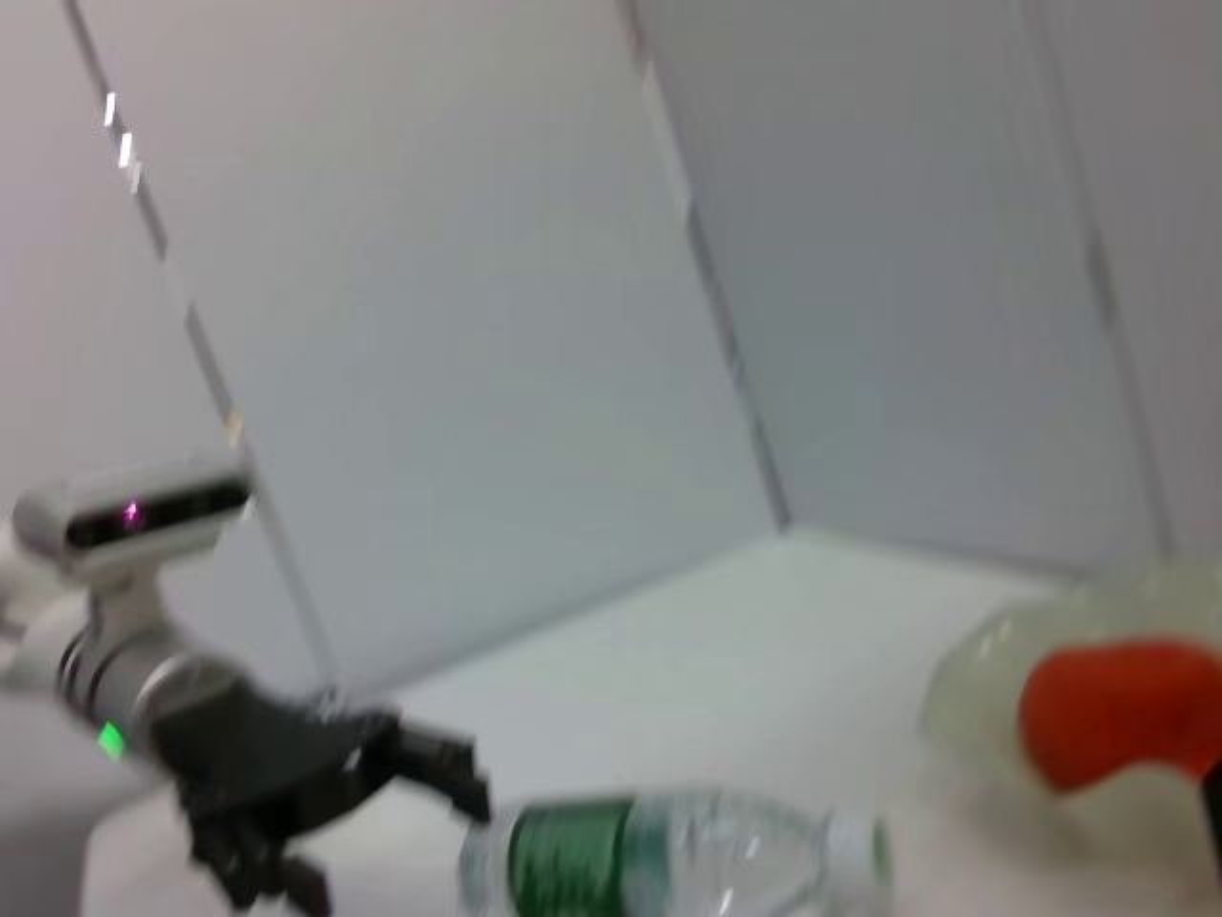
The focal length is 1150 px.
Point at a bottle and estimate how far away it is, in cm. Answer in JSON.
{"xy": [690, 851], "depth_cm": 45.1}
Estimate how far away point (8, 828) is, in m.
0.83
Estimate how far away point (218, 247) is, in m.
0.85
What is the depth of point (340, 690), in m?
0.91
